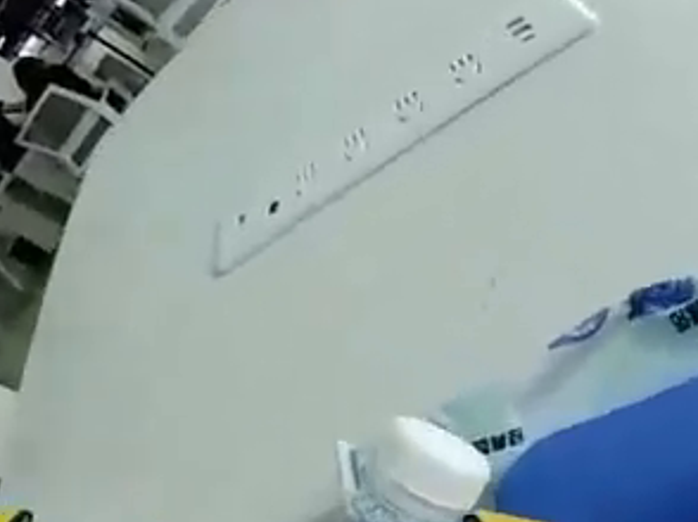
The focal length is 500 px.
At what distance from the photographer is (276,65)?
1.506 ft

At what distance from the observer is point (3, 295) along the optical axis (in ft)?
13.17

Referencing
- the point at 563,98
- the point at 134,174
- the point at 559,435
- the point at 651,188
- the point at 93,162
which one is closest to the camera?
the point at 559,435

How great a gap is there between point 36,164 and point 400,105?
3.20 meters

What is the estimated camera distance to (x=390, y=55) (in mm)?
334

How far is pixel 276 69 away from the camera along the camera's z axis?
45.2cm

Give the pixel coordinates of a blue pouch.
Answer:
(673, 480)

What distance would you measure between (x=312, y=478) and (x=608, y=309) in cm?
14.3

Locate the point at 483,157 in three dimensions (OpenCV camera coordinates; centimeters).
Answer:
(6.7, -5.0, 23.8)

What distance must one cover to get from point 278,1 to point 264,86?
190 mm

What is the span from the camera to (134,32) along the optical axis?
3.05m

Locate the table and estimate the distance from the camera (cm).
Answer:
(219, 335), 30.9 cm

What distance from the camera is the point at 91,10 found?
2.72 m

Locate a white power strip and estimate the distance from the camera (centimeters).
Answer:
(409, 98), 29.7 centimeters

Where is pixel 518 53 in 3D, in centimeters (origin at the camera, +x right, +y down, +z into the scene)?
(9.9, -11.4, 25.1)

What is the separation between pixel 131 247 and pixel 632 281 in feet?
1.54

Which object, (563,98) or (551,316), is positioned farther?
(563,98)

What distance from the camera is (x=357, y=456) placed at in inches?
6.76

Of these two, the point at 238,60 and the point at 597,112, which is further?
the point at 238,60

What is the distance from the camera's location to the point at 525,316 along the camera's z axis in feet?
0.61
